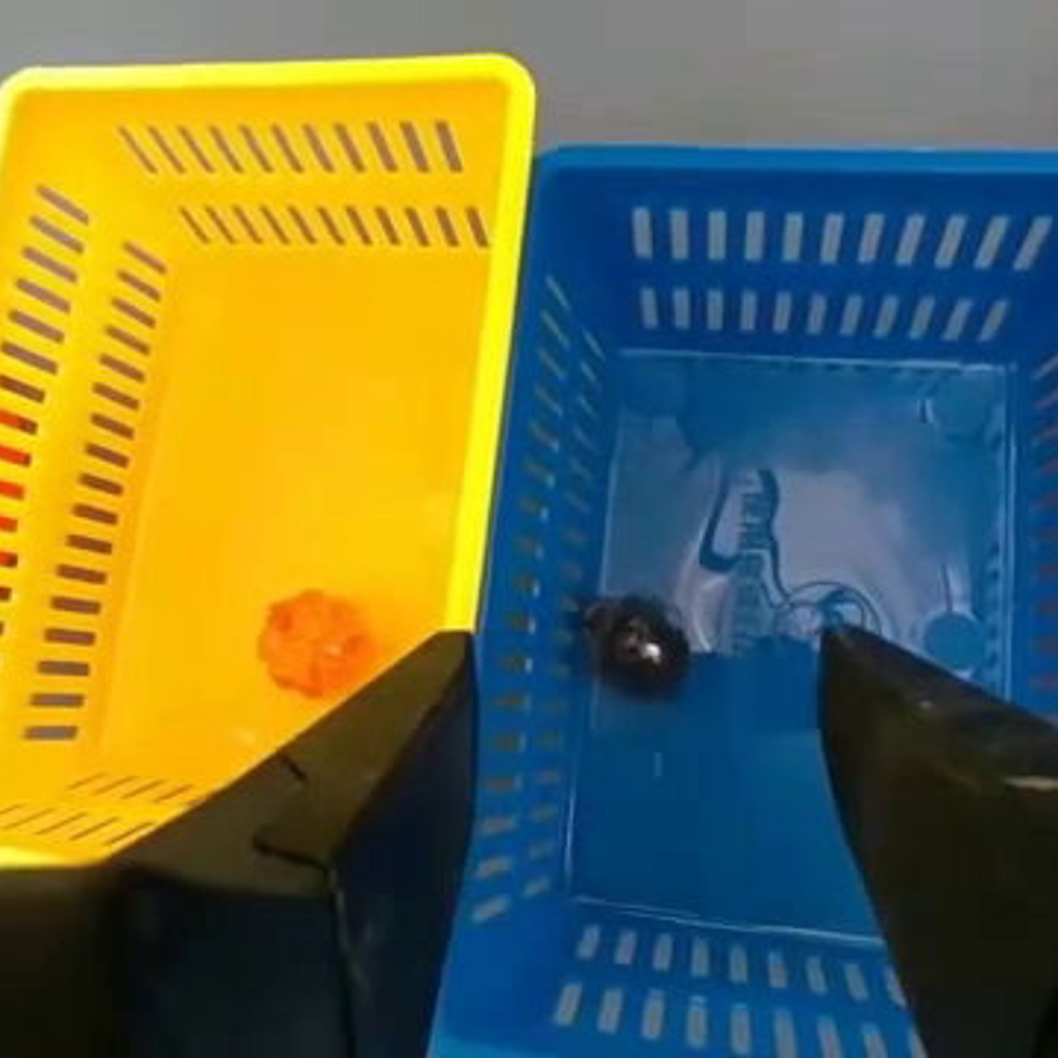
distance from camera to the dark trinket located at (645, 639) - 191 mm
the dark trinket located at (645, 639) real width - 19 mm
